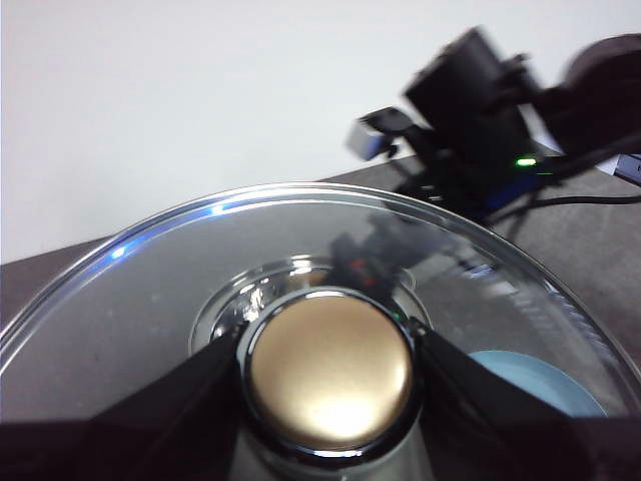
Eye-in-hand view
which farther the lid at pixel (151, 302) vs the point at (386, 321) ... the lid at pixel (151, 302)
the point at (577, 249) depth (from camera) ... 78.3 cm
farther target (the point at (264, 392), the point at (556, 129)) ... the point at (556, 129)
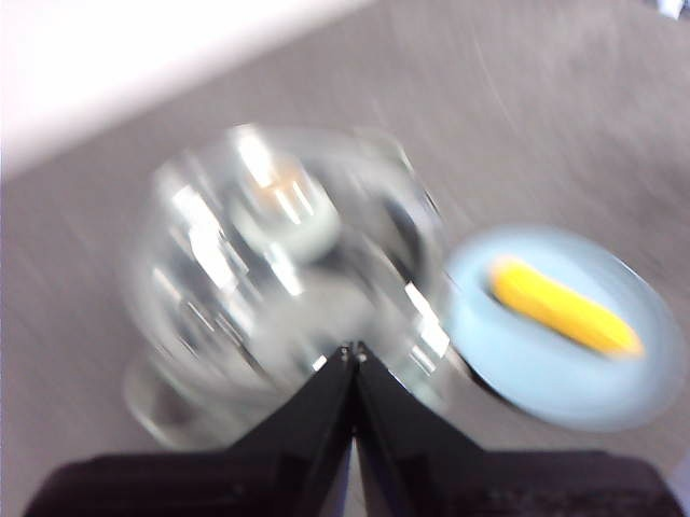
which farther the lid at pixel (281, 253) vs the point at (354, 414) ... the lid at pixel (281, 253)
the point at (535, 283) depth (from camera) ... 46.8 cm
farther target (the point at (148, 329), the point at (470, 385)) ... the point at (470, 385)
